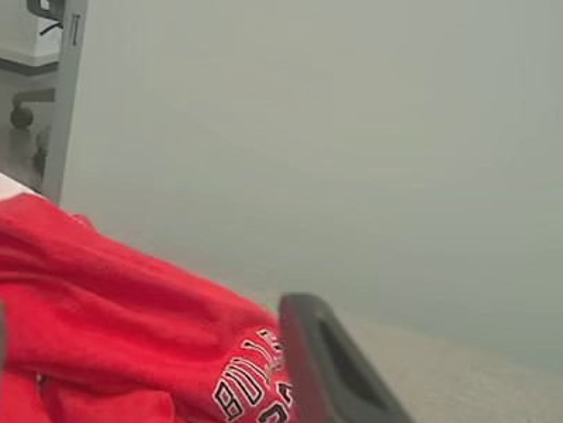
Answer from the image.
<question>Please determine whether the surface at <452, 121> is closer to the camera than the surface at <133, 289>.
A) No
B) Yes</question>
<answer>A</answer>
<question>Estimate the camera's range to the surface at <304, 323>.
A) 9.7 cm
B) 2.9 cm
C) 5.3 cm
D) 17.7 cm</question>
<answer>A</answer>
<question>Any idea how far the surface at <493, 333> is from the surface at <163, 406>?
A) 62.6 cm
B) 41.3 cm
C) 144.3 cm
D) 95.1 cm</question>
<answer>A</answer>
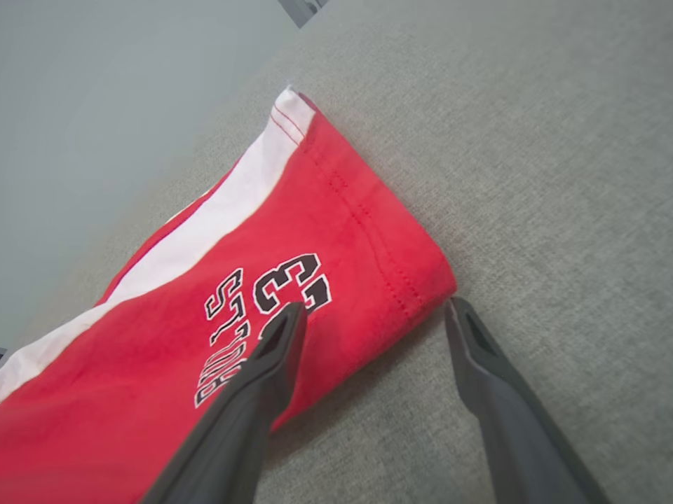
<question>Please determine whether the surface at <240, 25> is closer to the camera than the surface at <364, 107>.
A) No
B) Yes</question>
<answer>A</answer>
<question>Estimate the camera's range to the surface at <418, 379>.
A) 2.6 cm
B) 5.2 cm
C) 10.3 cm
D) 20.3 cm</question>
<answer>C</answer>
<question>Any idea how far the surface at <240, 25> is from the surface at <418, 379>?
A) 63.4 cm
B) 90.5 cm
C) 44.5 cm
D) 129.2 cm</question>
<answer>A</answer>
